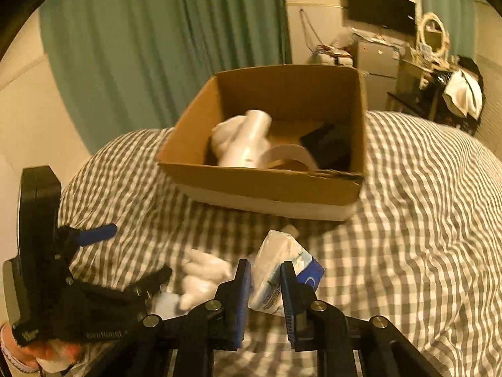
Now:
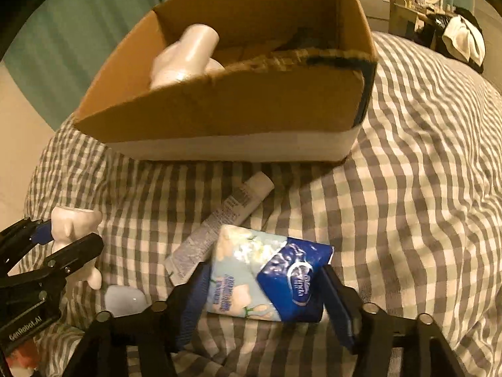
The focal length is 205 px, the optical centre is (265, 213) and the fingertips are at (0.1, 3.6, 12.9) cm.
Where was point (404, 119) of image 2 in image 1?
[391, 190]
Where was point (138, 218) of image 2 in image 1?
[193, 246]
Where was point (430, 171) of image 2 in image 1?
[403, 227]
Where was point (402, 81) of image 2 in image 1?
[394, 159]
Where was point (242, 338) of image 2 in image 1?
[269, 331]
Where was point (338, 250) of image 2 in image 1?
[339, 275]
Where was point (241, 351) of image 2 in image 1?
[269, 341]
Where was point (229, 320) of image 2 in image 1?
[263, 316]
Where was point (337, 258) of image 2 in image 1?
[339, 280]
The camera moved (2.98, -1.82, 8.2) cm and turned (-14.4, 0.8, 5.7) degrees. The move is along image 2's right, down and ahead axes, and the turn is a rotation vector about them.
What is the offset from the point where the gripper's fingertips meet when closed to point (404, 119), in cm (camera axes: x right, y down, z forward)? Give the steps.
Same point in image 1: (391, 190)
Lens distortion: too large to triangulate
Estimated depth ≈ 15.0 cm
Right of the camera ≈ 13.6 cm
Down from the camera ≈ -9.1 cm
Offset = (right, down, depth) - fingertips = (13.6, -9.1, 15.0) - (0.1, 3.6, 12.9) = (13.5, -12.7, 2.1) cm
Between the fingers? no
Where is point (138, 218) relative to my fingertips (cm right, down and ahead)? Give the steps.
Same point in image 1: (193, 246)
Lens distortion: too large to triangulate
Estimated depth ≈ 17.7 cm
Right of the camera ≈ -12.7 cm
Down from the camera ≈ 0.6 cm
Offset = (right, down, depth) - fingertips = (-12.7, 0.6, 17.7) - (0.1, 3.6, 12.9) = (-12.8, -3.0, 4.8) cm
Between the fingers? no
